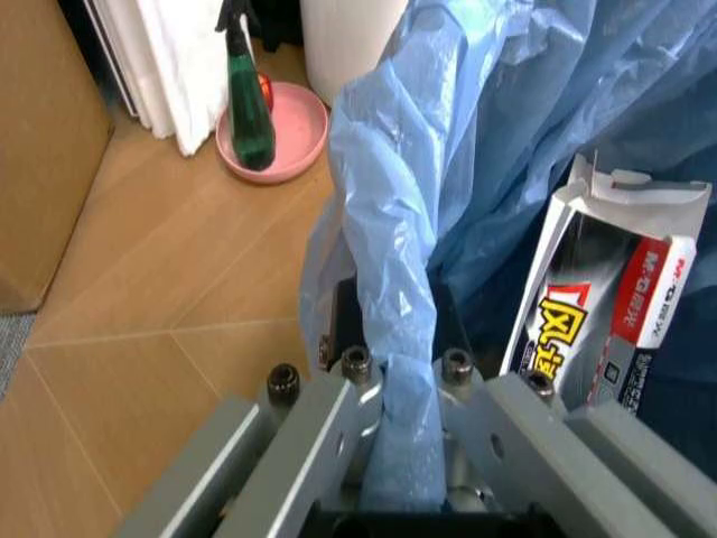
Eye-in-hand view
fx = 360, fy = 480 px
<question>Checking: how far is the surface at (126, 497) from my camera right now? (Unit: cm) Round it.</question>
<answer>42cm</answer>
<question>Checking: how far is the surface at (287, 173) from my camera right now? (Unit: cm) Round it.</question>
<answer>64cm</answer>
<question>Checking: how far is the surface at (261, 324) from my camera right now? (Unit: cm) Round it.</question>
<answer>52cm</answer>
